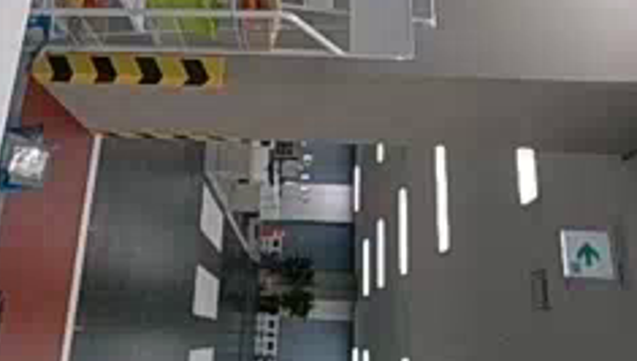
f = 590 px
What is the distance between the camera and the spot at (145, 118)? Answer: Approximately 275 cm
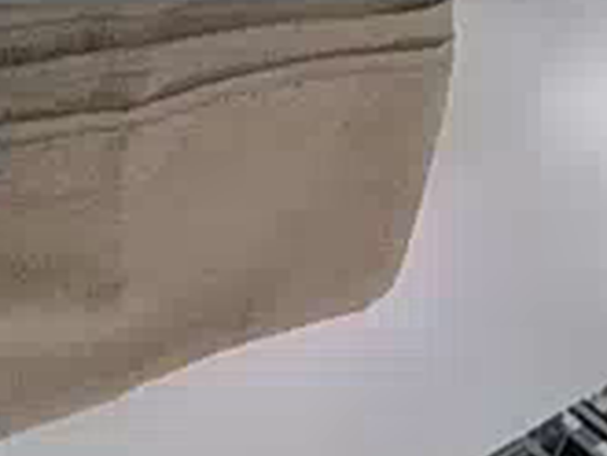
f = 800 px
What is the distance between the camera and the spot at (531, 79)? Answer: Approximately 51 cm
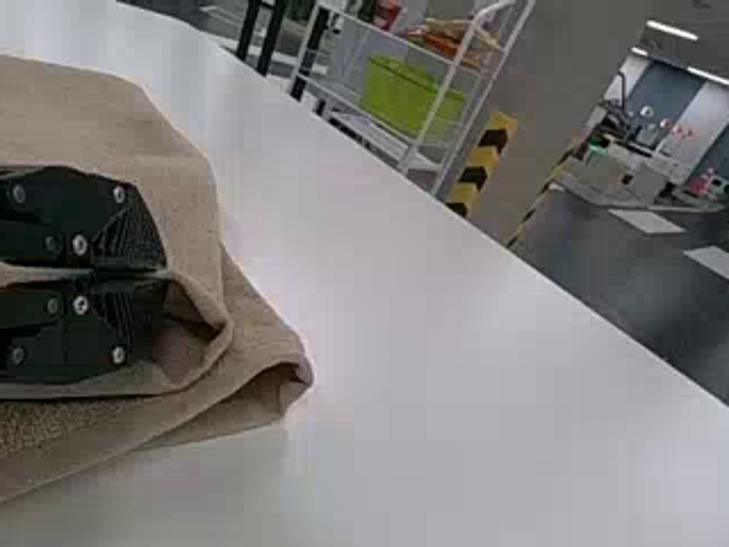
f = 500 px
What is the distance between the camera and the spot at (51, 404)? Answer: Approximately 18 cm
